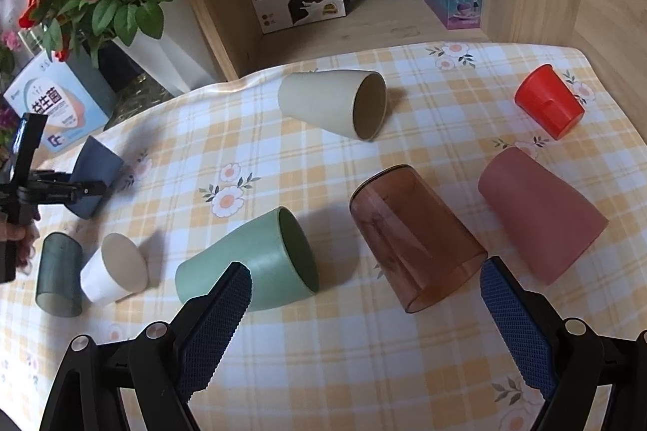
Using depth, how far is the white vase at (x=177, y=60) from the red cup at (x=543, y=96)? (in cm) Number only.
46.9
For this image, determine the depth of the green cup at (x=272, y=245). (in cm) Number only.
19.0
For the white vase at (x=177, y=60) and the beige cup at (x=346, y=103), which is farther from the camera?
white vase
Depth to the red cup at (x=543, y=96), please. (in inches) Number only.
10.9
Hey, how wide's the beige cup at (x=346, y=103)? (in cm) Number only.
6.1
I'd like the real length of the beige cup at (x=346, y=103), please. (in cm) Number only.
11.7
